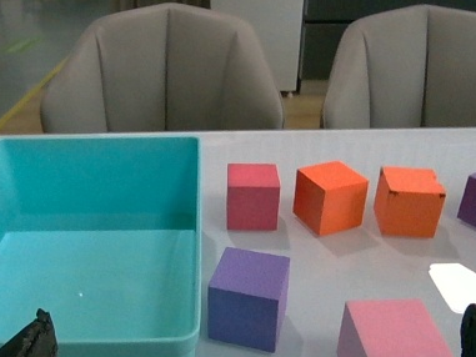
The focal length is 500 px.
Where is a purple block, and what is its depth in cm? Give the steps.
Pixel: (247, 286)
Edges: (238, 345), (255, 253)
Size in the image = √((255 - 238)² + (345 - 253)²) = 94 px
Actual size ≈ 8.0 cm
Depth = focal length × actual size / size in the image = 500 × 8.0 / 94 = 42.6 cm
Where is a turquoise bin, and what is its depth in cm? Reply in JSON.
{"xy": [76, 229], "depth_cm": 58.5}
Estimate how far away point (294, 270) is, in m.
0.524
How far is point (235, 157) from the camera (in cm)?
76.4
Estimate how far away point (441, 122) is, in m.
1.020
